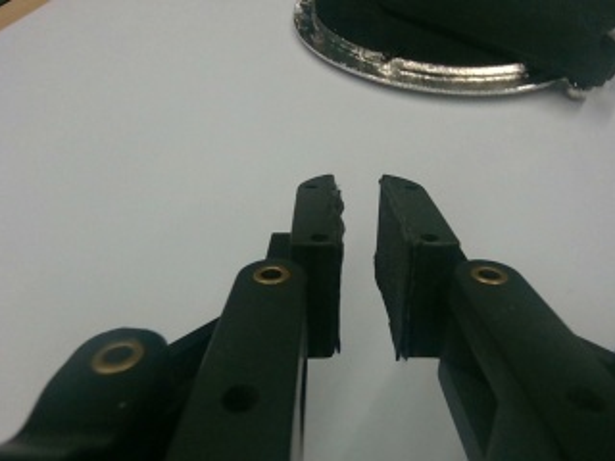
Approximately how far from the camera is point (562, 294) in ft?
0.47

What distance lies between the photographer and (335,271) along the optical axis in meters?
0.08

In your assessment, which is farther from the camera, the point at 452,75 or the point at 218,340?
the point at 452,75

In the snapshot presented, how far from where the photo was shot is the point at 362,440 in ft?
0.41

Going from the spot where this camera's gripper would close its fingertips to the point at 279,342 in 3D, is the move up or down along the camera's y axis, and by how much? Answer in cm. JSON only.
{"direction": "down", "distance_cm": 2.1}

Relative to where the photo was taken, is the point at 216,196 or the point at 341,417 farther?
the point at 216,196

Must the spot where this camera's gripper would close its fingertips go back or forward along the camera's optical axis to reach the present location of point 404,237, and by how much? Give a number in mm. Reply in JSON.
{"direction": "back", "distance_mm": 24}

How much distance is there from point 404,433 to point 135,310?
109mm

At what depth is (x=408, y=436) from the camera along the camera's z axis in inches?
4.91

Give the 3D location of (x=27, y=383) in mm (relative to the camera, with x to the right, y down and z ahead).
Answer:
(-100, 55, 155)

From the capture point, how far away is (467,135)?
19.3 cm

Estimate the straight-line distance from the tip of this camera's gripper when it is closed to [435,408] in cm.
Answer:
7.0

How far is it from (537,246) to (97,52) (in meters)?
0.29

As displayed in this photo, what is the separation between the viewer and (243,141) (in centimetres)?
21.5

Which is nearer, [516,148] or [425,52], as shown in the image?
[516,148]

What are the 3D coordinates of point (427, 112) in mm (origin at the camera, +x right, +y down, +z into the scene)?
(61, -60, 207)

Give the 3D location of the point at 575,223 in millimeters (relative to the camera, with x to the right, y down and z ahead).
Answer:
(105, -3, 157)

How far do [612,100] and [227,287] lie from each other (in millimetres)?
198

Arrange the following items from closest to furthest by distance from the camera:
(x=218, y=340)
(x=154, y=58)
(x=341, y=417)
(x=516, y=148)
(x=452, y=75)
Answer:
(x=218, y=340)
(x=341, y=417)
(x=516, y=148)
(x=452, y=75)
(x=154, y=58)

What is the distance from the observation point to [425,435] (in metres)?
0.12

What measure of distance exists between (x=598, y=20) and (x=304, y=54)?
0.502 feet

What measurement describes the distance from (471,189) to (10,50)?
1.086 feet

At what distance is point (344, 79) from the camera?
23.2 centimetres

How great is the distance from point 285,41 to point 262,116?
2.79 inches

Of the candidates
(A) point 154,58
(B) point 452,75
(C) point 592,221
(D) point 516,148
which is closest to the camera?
(C) point 592,221

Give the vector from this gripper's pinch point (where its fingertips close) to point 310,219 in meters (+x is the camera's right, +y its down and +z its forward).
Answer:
(-0.010, 0.002, -0.020)

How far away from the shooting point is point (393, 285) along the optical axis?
0.303 ft
